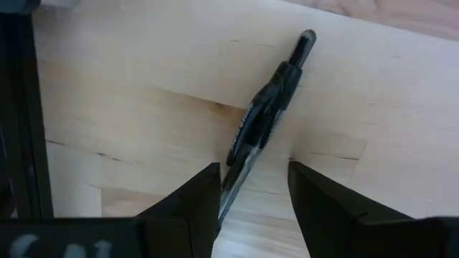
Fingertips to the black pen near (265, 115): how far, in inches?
The black pen near (265, 115) is 1.2 inches away.
